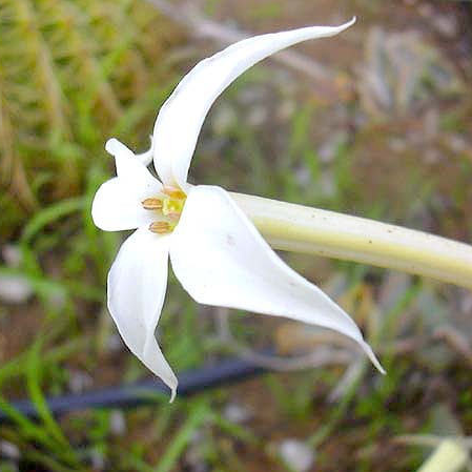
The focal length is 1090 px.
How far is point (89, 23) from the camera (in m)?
0.419
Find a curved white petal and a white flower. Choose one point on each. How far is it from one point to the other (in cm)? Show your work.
Curved white petal: pixel (246, 266), depth ≈ 20.6 cm
White flower: pixel (197, 221), depth ≈ 21.7 cm
Offset across the image ≈ 1.3 cm
Depth offset = 21.7 − 20.6 = 1.1 cm
Total distance = √(offset across the image² + depth offset²) = √(1.3² + 1.1²) = 1.7 cm
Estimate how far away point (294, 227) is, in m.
0.230
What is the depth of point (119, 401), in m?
0.404
